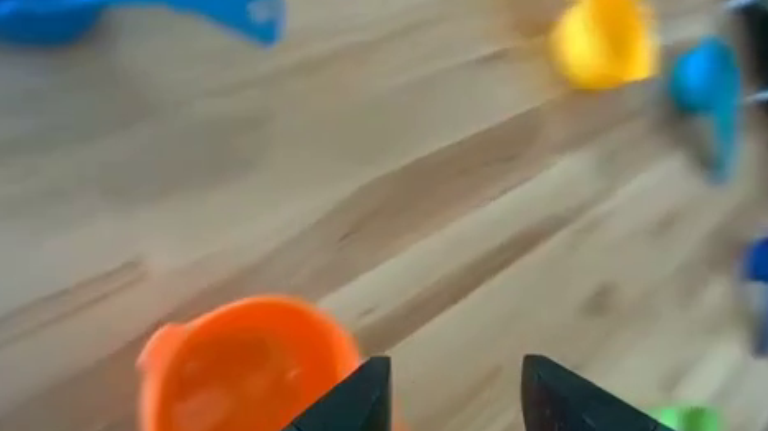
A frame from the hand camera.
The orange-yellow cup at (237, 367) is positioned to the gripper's left.
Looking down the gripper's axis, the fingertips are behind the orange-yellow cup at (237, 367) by 121 mm.
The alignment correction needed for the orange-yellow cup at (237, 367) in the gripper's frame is 92 mm to the left and 62 mm down.
